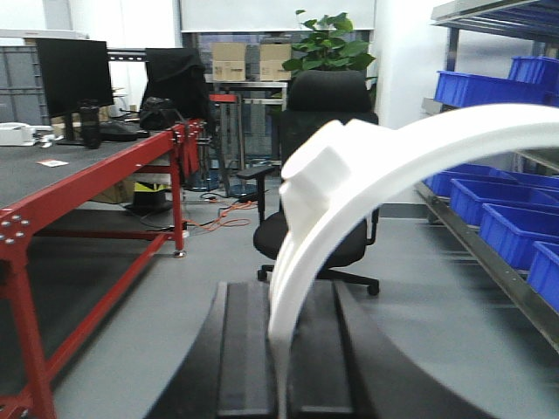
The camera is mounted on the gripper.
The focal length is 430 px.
The depth of the surface at [457, 42] is two hundred sixty-nine centimetres.
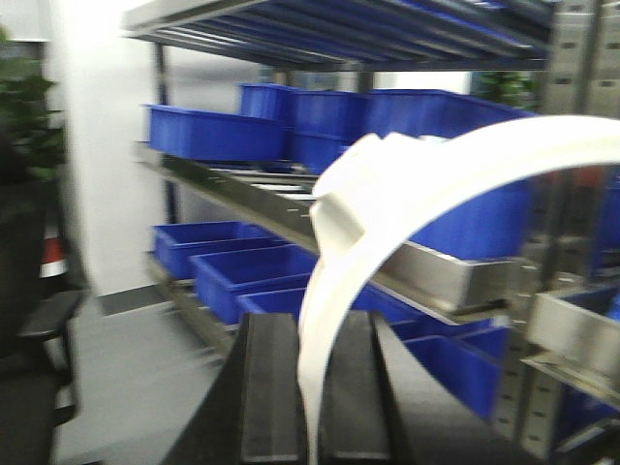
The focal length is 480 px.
The depth of the surface at [177, 79] is two hundred sixty-four centimetres.
